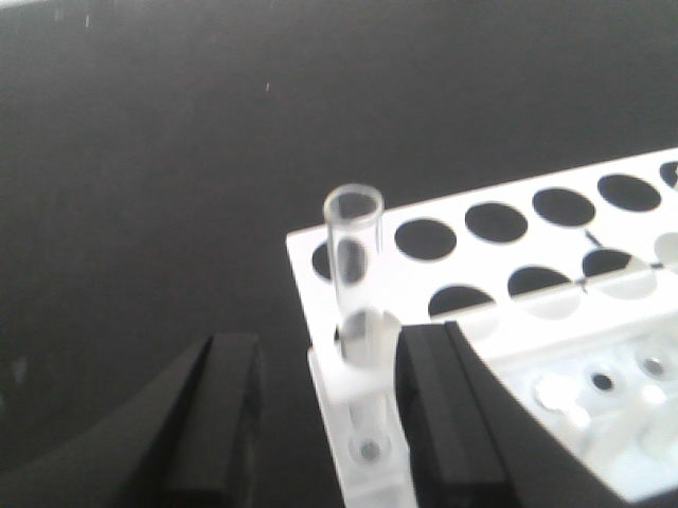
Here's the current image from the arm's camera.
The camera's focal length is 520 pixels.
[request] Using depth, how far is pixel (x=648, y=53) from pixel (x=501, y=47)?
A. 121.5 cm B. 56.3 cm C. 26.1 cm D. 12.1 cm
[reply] D
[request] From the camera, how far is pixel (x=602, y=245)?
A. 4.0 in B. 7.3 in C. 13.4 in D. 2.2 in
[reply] B
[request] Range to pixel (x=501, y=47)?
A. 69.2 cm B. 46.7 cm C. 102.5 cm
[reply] B
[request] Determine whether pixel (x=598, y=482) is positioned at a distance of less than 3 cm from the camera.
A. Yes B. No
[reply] B
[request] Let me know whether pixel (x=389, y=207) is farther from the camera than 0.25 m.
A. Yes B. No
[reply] A
